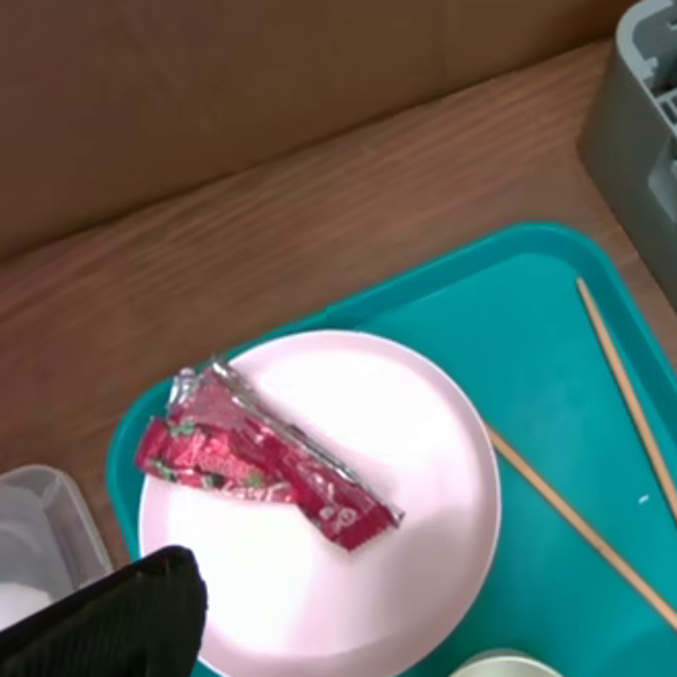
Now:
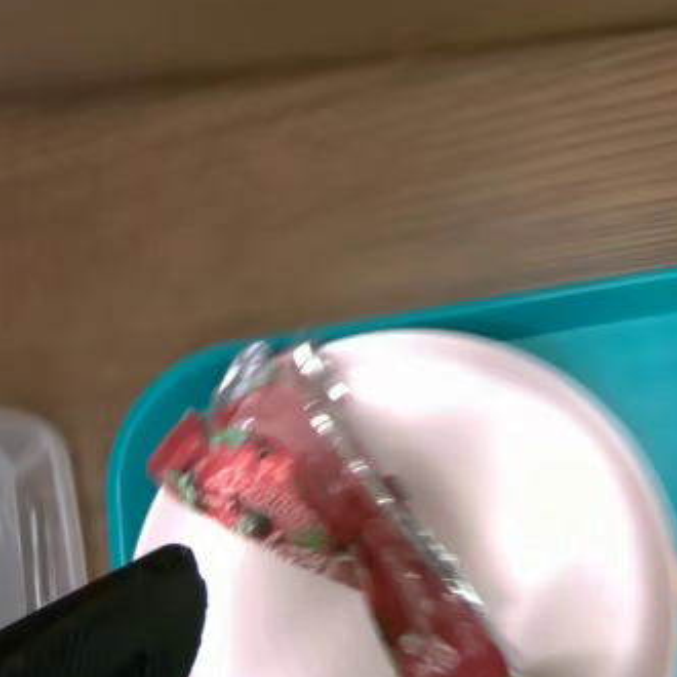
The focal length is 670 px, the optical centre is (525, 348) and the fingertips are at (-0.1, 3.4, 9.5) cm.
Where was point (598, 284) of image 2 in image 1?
[398, 276]
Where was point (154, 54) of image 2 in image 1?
[69, 212]
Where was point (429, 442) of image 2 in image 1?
[311, 399]
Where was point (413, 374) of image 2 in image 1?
[291, 361]
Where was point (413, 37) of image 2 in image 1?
[242, 157]
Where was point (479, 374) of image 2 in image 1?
[335, 351]
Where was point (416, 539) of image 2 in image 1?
[317, 454]
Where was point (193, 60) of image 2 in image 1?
[96, 209]
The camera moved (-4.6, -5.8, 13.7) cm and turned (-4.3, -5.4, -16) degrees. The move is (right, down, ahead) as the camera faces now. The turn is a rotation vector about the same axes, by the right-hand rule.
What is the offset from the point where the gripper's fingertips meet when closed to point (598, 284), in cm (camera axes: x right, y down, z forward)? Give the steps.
Match in image 1: (398, 276)
Lens distortion: small
Without the rotation = (398, 276) rotated by (4.3, 5.4, 16) degrees = (492, 203)
Parallax in x = 492 − 598 = -106 px
Pixels from centre = 492 − 525 = -33 px
Depth = (focal length × move right − pixels from centre × move ahead) / parallax = (670 × (-4.6) − (-33) × 13.7) / (-106) = (-3082 − (-452.1)) / (-106) = -2629.9 / (-106) = 24.8 cm
Right of the camera = (x − centre x) × depth / focal length = (598 − 525) × 24.8 / 670 = 2.7 cm
Down from the camera = (y − centre y) × depth / focal length = (284 − 348) × 24.8 / 670 = -2.4 cm
Offset = (right, down, depth) − fingertips = (2.7, -2.4, 24.8) − (-0.1, 3.4, 9.5) = (2.8, -5.8, 15.3) cm
Would the fingertips close on that exact spot? no
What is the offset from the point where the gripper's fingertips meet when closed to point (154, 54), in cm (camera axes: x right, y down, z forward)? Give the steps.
Match in image 1: (69, 212)
Lens distortion: small
Without the rotation = (69, 212) rotated by (4.3, 5.4, 16) degrees = (205, 59)
Parallax in x = 205 − 154 = 51 px
Pixels from centre = 205 − 525 = -320 px
Depth = (focal length × move right − pixels from centre × move ahead) / parallax = (670 × (-4.6) − (-320) × 13.7) / 51 = (-3082 − (-4384)) / 51 = 1302 / 51 = 25.5 cm
Right of the camera ≈ -14.3 cm
Down from the camera ≈ -11.3 cm
Offset = (right, down, depth) − fingertips = (-14.3, -11.3, 25.5) − (-0.1, 3.4, 9.5) = (-14.2, -14.7, 16.0) cm
Would the fingertips close on that exact spot? no
